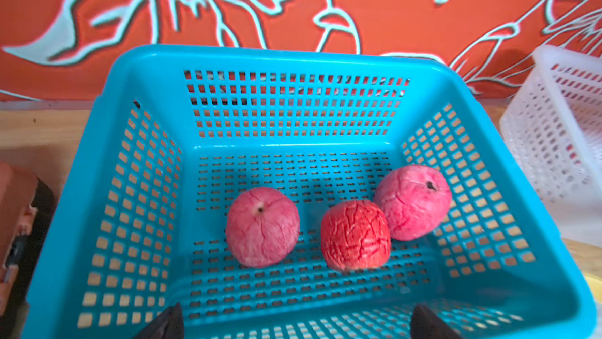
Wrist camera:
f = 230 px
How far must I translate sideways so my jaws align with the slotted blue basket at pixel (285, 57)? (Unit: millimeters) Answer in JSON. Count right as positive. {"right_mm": -12}
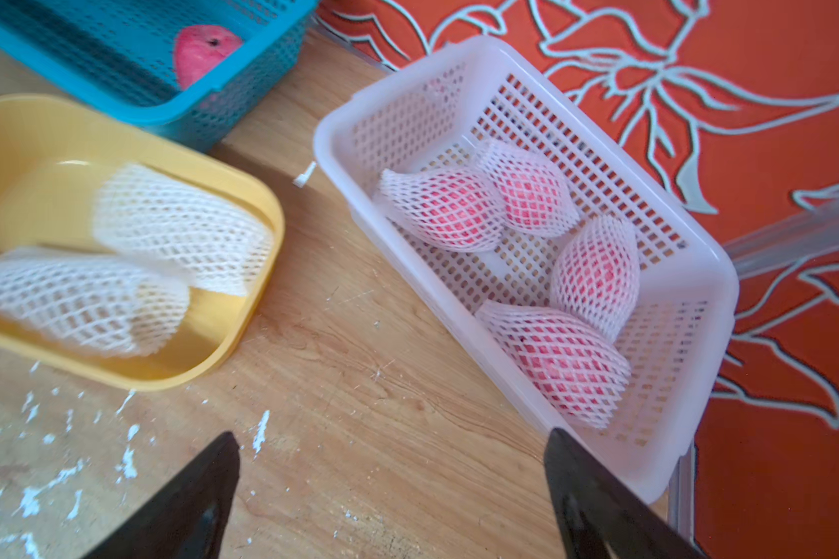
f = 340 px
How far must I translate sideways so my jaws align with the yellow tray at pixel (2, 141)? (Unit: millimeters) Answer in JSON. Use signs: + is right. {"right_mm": -316}
